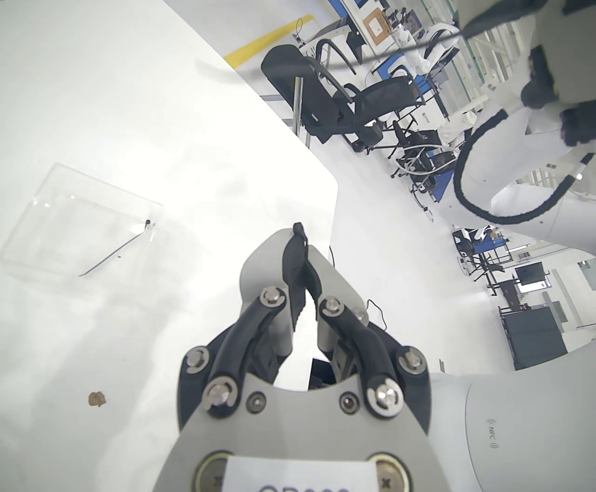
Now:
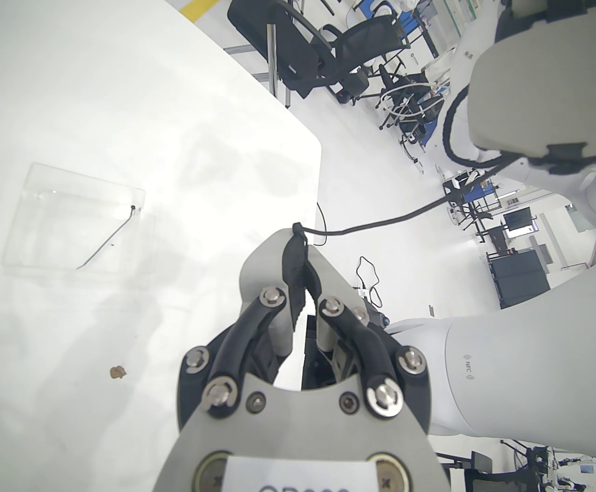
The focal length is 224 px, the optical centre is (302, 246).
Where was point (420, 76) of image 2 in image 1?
[431, 132]
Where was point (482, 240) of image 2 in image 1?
[494, 293]
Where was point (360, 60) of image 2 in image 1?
[376, 114]
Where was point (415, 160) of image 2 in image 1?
[425, 208]
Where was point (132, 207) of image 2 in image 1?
[147, 221]
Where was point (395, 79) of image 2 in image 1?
[407, 134]
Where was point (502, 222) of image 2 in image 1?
[513, 276]
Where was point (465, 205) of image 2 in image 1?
[476, 256]
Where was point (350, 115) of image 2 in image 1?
[364, 163]
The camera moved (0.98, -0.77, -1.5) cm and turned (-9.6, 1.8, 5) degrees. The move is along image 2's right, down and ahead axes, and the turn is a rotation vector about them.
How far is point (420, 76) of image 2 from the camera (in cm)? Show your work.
Match in image 1: (431, 132)
Lens distortion: too large to triangulate
Depth ≈ 260.6 cm
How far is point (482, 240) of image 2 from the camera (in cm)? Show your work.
Match in image 1: (494, 293)
Lens distortion: too large to triangulate
Depth ≈ 494.9 cm
